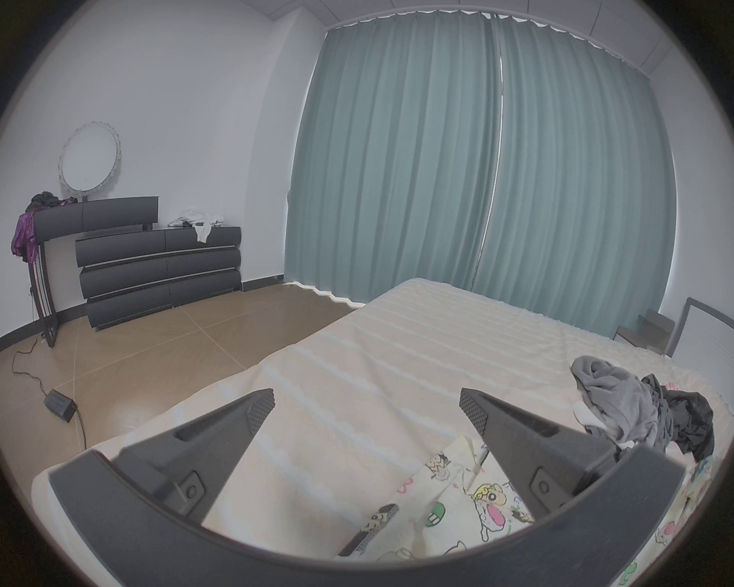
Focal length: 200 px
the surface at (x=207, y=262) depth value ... 123.1 centimetres
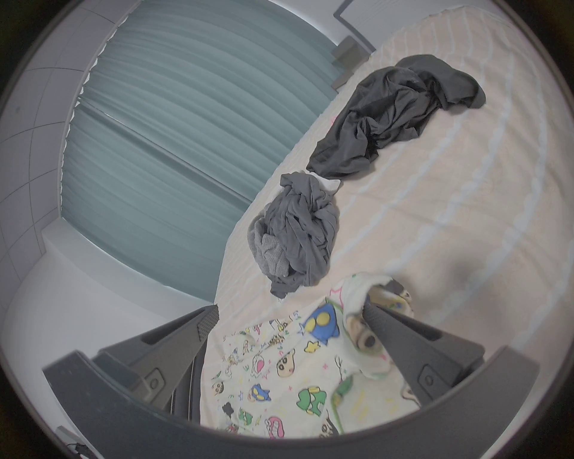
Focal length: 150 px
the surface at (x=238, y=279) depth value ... 58.5 centimetres
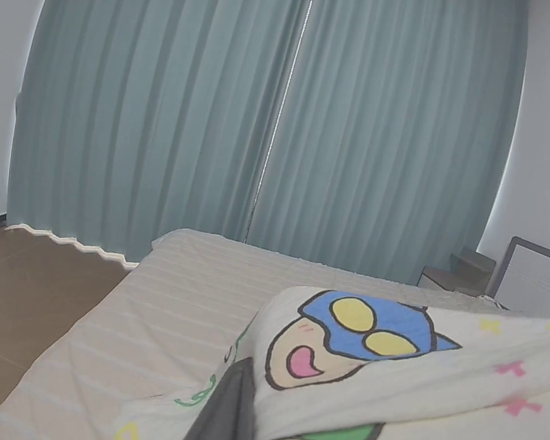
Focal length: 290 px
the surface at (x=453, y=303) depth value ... 138.9 centimetres
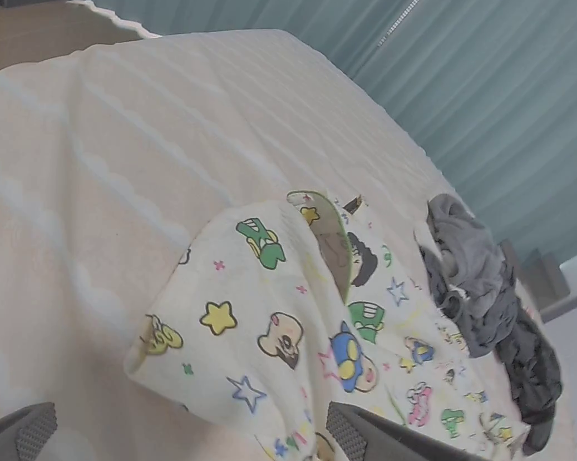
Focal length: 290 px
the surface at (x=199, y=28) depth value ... 132.9 centimetres
